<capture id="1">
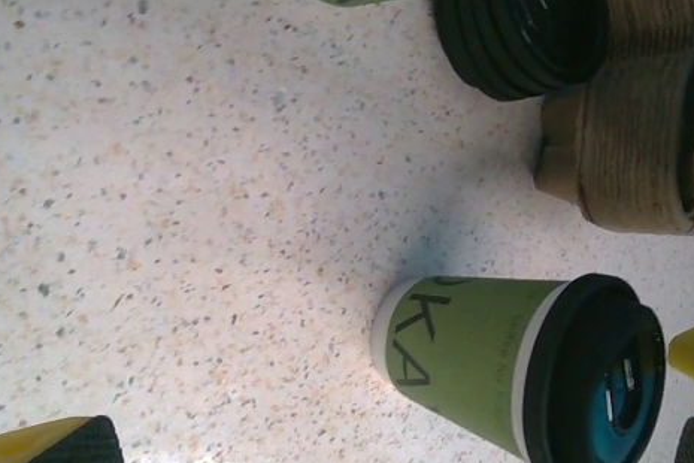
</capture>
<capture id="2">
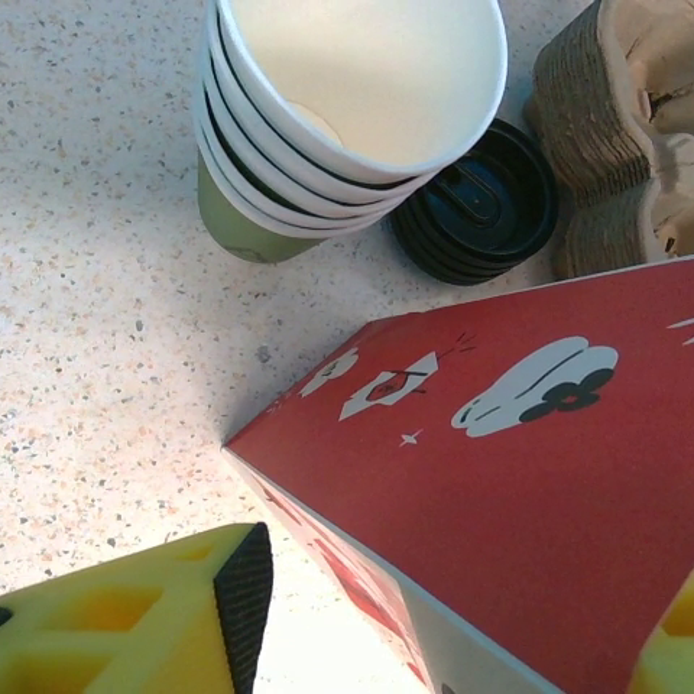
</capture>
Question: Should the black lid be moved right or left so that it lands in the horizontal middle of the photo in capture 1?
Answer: left

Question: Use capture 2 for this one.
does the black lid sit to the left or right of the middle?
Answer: right

